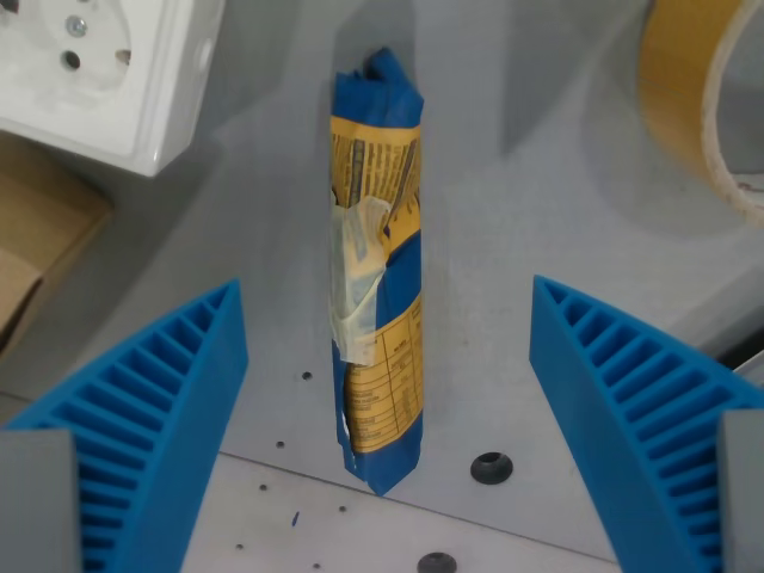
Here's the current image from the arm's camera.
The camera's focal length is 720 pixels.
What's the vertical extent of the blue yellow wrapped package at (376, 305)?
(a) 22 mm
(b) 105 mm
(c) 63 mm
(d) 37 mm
d
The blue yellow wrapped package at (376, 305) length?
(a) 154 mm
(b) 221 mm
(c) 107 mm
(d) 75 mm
a
